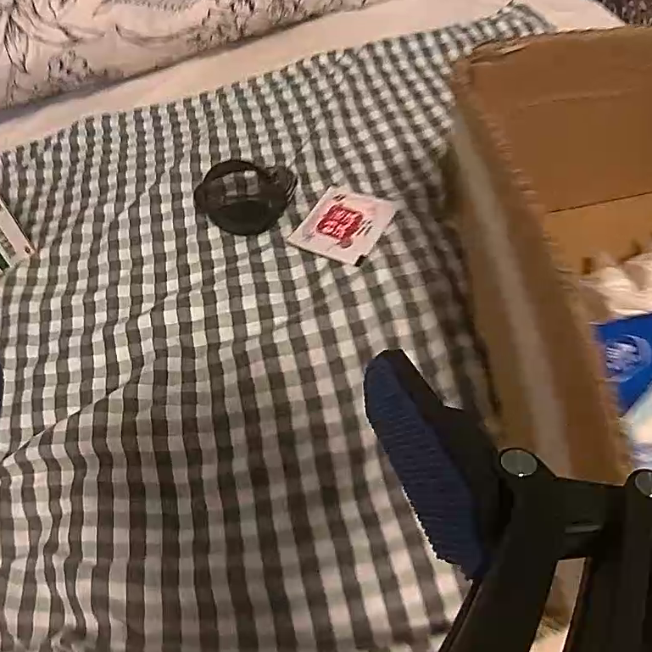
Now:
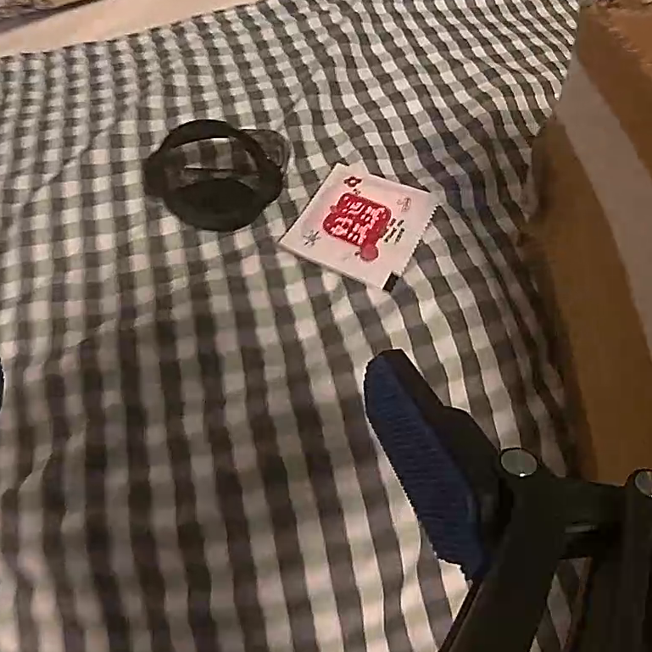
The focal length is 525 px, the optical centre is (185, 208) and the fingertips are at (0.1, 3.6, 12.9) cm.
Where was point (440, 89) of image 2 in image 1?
[412, 128]
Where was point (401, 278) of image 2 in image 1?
[367, 257]
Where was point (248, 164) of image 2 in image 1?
[268, 190]
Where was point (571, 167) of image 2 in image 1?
[462, 182]
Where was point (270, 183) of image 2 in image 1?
[281, 202]
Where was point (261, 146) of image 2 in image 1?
[276, 177]
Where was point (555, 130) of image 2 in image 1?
[452, 154]
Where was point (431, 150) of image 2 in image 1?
[400, 173]
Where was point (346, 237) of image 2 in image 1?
[332, 234]
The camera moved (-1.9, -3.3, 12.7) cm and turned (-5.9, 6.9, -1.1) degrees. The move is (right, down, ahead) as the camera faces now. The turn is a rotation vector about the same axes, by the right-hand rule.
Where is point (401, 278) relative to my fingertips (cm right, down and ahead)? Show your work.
Same point in image 1: (367, 257)
Lens distortion: large, but it has little effect on this depth
With the camera's turn undone = (367, 257) rotated by (5.9, -6.9, 1.1) degrees = (298, 205)
Shift in x = 298 - 401 = -103 px
Pixels from centre = 298 - 185 = 113 px
Depth = (focal length * move right - pixels from centre * move ahead) / shift = (525 * (-1.9) - 113 * 12.7) / (-103) = (-997.5 - 1435.1) / (-103) = -2432.6 / (-103) = 23.6 cm
Right of the camera ≈ 10.4 cm
Down from the camera ≈ 3.4 cm
Offset = (right, down, depth) - fingertips = (10.4, 3.4, 23.6) - (0.1, 3.6, 12.9) = (10.3, -0.2, 10.7) cm
Between the fingers? no
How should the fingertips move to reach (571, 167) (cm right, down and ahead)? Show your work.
Same point in image 1: (462, 182)
Lens distortion: too large to triangulate
Depth ≈ 15.3 cm
Right of the camera ≈ 14.1 cm
Down from the camera ≈ -1.5 cm
Offset = (right, down, depth) - fingertips = (14.1, -1.5, 15.3) - (0.1, 3.6, 12.9) = (14.0, -5.1, 2.4) cm
Between the fingers? no
